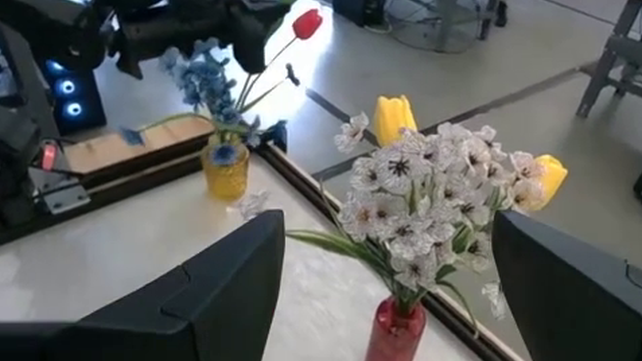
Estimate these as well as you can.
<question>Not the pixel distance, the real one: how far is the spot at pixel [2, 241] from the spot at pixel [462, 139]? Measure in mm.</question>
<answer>It's about 639 millimetres.</answer>
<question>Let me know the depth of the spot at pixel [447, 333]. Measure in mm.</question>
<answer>Approximately 558 millimetres.</answer>
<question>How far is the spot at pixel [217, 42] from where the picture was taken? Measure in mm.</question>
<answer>That's 552 millimetres.</answer>
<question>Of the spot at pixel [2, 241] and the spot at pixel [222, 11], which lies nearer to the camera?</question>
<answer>The spot at pixel [222, 11], by the look of it.</answer>
